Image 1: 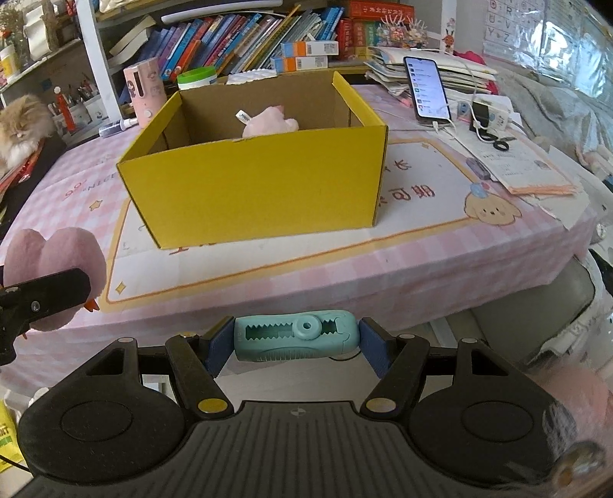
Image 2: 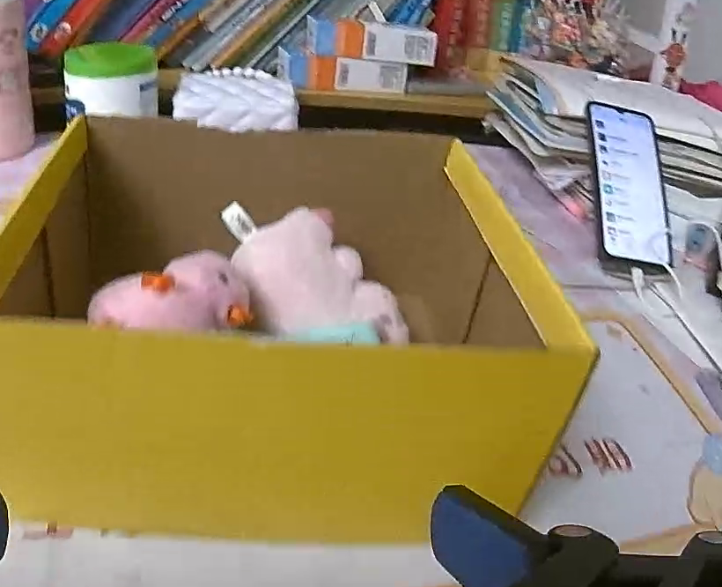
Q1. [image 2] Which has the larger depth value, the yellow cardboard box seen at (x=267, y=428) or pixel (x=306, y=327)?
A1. pixel (x=306, y=327)

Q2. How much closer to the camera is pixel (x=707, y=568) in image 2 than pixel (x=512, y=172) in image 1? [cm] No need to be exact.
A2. 27 centimeters

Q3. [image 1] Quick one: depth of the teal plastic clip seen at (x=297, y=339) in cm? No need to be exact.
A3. 12 centimeters

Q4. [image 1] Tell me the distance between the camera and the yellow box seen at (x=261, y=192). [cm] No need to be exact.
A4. 25 centimeters

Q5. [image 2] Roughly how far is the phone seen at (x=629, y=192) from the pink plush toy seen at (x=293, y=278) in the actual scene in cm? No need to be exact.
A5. 36 centimeters

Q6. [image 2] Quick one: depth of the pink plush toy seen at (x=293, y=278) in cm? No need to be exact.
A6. 34 centimeters

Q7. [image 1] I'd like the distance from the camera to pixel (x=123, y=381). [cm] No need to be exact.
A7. 6 centimeters

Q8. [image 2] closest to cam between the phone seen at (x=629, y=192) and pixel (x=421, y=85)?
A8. the phone seen at (x=629, y=192)

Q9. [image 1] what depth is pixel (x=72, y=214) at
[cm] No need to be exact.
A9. 37 centimeters

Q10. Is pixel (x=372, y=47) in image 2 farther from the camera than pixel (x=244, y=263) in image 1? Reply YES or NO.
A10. YES

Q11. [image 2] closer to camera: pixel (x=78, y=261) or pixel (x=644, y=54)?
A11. pixel (x=78, y=261)

